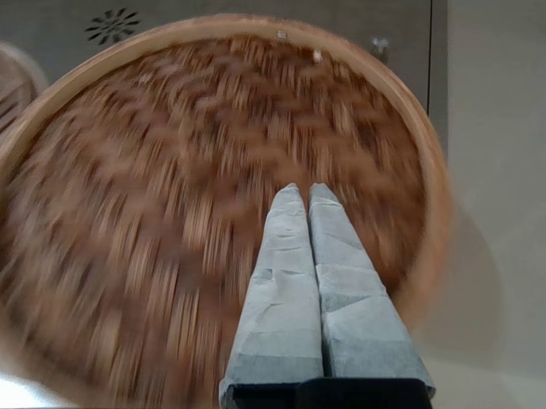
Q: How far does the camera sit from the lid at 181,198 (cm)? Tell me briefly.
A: Relative to the camera, the lid at 181,198 sits at a depth of 20.1 cm.
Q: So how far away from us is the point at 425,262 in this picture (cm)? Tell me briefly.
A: The point at 425,262 lies at roughly 17.5 cm from the camera.
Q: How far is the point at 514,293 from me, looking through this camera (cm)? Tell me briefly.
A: Seen from the camera, the point at 514,293 lies at a depth of 32.5 cm.
